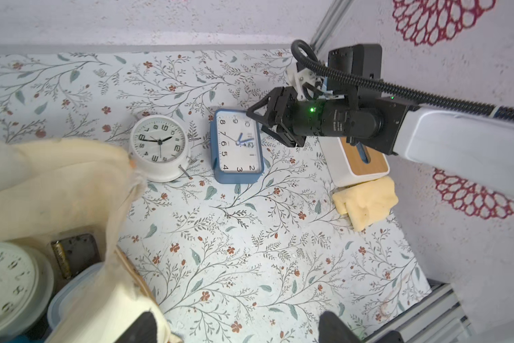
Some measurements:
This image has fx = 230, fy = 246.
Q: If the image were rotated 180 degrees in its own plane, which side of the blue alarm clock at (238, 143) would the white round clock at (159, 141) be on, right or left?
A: right
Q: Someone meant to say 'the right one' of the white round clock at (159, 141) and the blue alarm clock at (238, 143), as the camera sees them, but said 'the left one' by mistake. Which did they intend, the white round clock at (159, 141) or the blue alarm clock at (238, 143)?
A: the blue alarm clock
